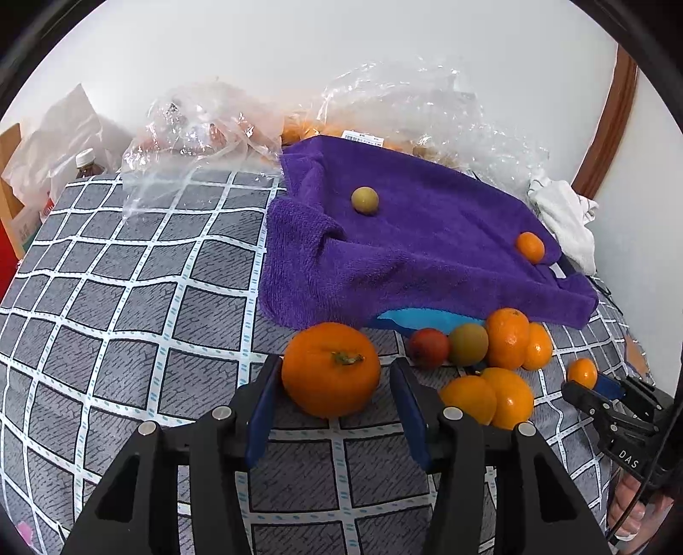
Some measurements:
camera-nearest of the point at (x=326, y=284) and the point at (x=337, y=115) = the point at (x=326, y=284)
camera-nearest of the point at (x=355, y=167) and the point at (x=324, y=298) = the point at (x=324, y=298)
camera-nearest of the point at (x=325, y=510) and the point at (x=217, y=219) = the point at (x=325, y=510)
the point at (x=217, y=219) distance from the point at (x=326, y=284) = 11.2 cm
